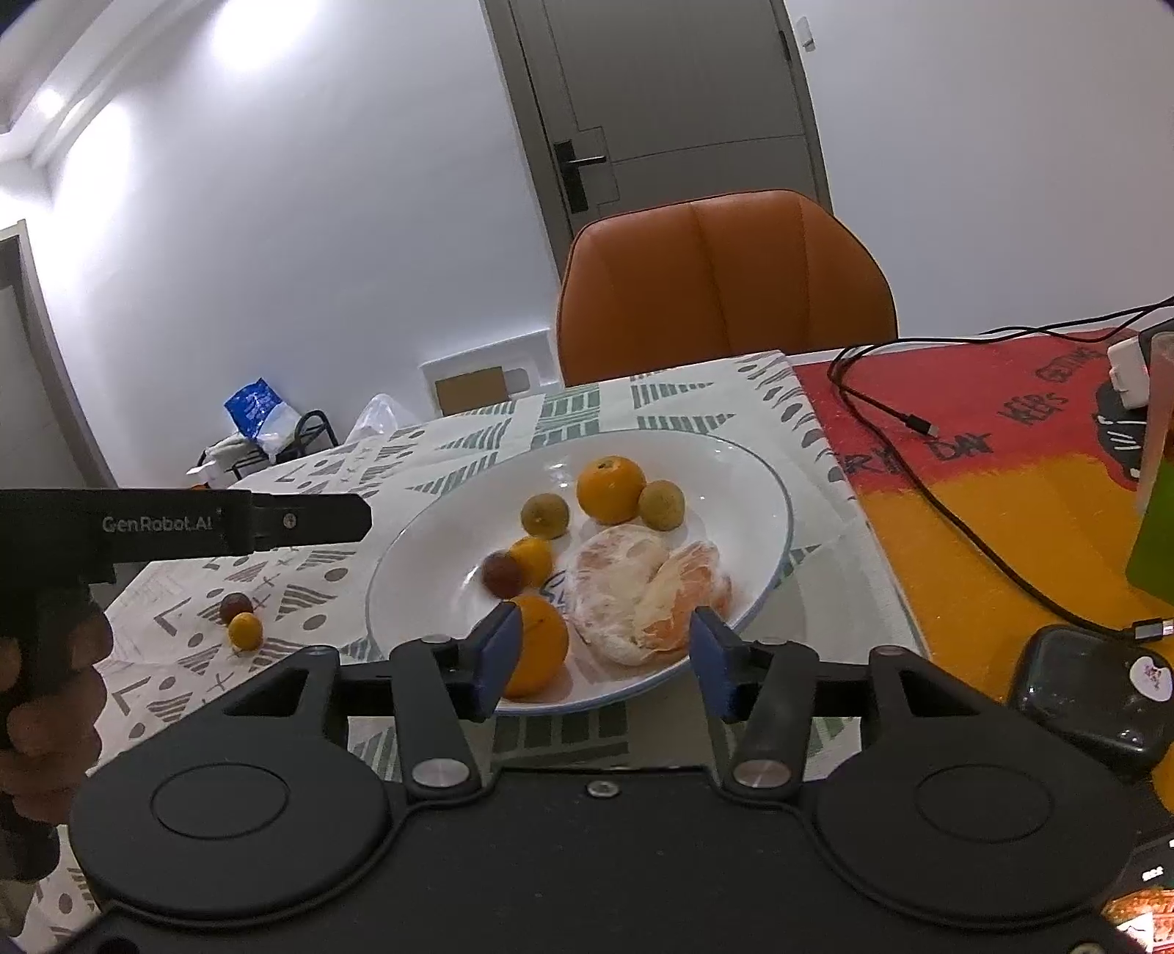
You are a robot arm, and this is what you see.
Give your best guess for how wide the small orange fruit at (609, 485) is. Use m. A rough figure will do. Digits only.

0.04

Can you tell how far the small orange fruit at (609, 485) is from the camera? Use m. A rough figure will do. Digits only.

0.30

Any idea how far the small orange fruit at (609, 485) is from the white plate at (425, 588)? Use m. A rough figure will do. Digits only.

0.11

